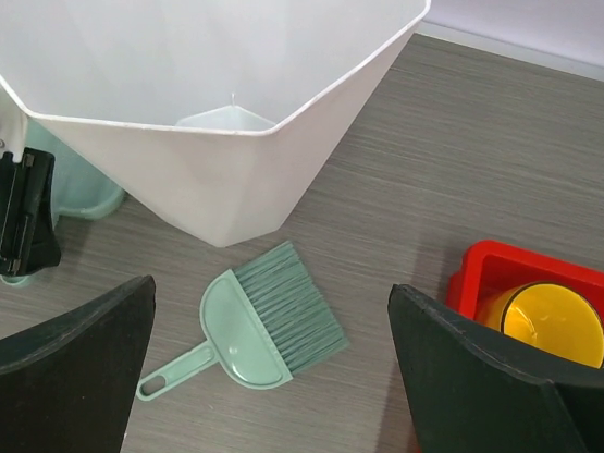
Scanning sideways across the image, starting from which edge, left or right, would the yellow mug turn up sooner?
Answer: right
Suppose someone pokes the yellow mug so it slides right in the picture; does it go away from the centre or toward the centre of the frame?
Answer: away from the centre
